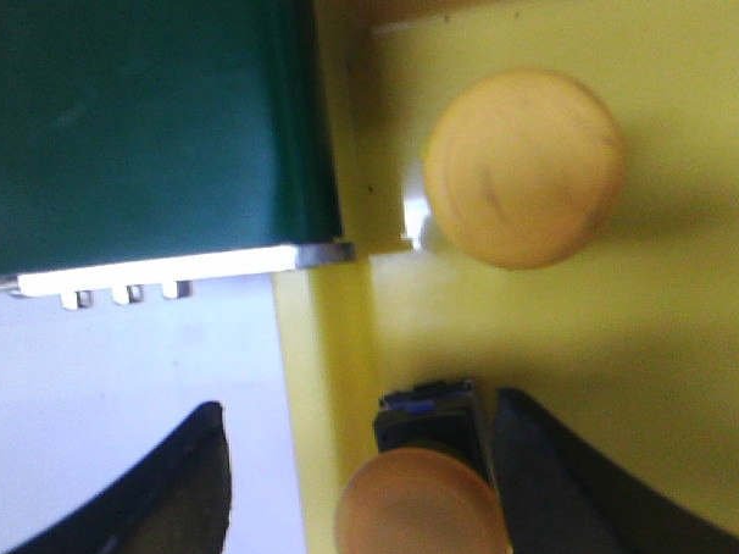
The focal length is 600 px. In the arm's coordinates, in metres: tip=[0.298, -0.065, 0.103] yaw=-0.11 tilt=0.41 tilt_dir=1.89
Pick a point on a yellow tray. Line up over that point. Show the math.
Yellow tray: pixel (624, 336)
Where the gripper would land: (415, 374)
Offset right in the picture ≈ 0.067 m
Offset up in the picture ≈ 0.012 m
Picture right, in the arm's axes = (cos(yaw), sin(yaw)) = (cos(-0.11), sin(-0.11)) = (0.994, -0.110)
Picture up, in the arm's axes = (-sin(yaw), cos(yaw)) = (0.110, 0.994)
Move = offset right * picture right + offset up * picture up = 0.067 * (0.994, -0.110) + 0.012 * (0.110, 0.994) = (0.068, 0.005) m
Target = tip + move = (0.298, -0.065) + (0.068, 0.005) = (0.366, -0.060) m
Distance to move = sqrt(0.068^2 + 0.005^2) = 0.068 m
Lined up already (within 0.02 m)? 0.068 >= 0.02, so no
